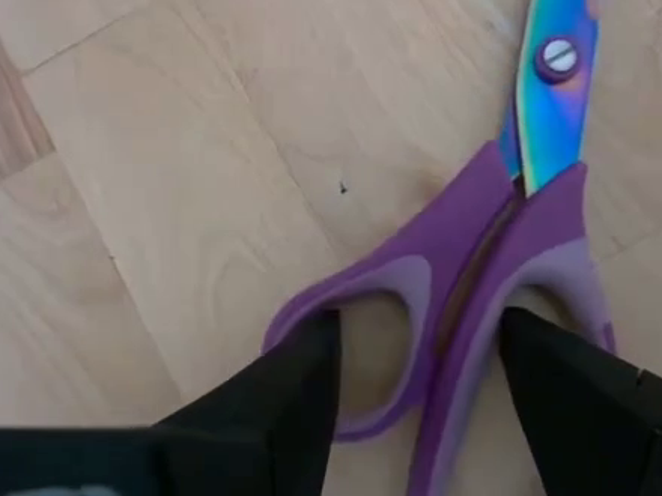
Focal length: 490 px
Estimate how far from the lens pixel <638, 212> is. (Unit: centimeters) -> 9.9 centimeters.
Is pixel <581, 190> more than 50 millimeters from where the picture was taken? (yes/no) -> yes
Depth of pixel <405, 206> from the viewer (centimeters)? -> The depth is 10.6 centimeters.
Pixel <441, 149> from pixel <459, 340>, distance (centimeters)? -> I get 4.1 centimeters.
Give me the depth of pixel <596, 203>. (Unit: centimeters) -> Around 10.1 centimeters.
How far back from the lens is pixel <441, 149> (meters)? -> About 0.106 meters from the camera.
